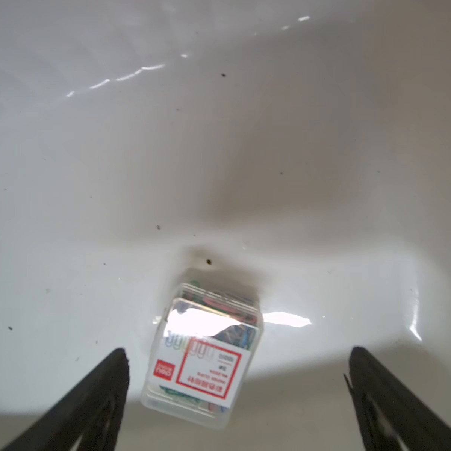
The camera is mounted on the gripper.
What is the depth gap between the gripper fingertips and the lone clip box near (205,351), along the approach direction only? 3 centimeters
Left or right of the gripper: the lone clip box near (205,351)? Left
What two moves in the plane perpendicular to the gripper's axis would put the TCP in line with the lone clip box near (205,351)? Left by 2 centimeters and down by 3 centimeters
